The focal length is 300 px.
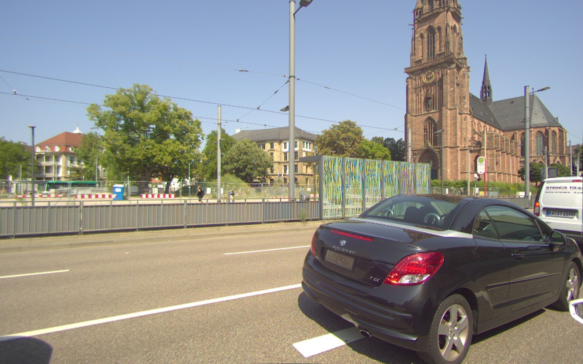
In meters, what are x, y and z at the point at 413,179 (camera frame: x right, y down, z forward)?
(6.28, -0.22, 15.68)

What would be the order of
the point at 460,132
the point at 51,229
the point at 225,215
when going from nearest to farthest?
the point at 51,229 < the point at 225,215 < the point at 460,132

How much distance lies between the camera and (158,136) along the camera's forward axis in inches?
2266

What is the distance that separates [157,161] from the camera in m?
58.4

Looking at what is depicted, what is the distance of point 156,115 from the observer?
2158 inches

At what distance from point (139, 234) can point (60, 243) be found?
1909mm

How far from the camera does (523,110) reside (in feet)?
72.9

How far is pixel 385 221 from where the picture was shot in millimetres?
3111

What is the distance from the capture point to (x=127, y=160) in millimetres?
52983

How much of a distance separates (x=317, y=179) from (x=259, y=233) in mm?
3851

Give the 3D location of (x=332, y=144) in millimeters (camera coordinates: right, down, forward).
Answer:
(10020, -9853, 77604)

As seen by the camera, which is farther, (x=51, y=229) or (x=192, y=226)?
(x=192, y=226)

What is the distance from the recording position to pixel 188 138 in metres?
64.1

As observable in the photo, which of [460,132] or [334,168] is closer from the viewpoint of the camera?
[334,168]

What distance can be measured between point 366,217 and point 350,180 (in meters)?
10.5

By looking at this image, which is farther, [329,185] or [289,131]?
[329,185]

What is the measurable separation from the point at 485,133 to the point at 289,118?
268 feet

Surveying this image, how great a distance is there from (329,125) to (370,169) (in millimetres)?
64197

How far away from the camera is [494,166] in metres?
79.0

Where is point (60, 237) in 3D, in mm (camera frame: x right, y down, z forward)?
(-6379, 1403, 8166)

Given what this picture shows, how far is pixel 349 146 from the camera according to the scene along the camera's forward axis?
246ft

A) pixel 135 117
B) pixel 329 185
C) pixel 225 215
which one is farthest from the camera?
pixel 135 117

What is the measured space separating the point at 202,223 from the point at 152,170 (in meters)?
55.6
